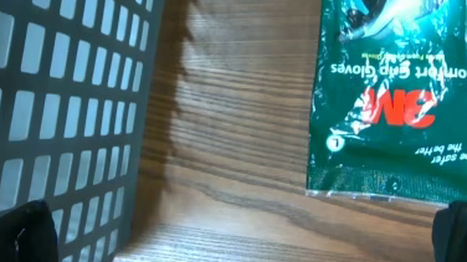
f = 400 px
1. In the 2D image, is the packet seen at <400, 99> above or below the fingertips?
The packet seen at <400, 99> appears above the fingertips in the 2D image.
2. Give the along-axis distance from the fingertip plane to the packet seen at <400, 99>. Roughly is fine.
0.22 m forward.
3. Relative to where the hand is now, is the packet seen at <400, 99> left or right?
Right, I think.
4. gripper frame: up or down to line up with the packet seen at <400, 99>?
Shift down.
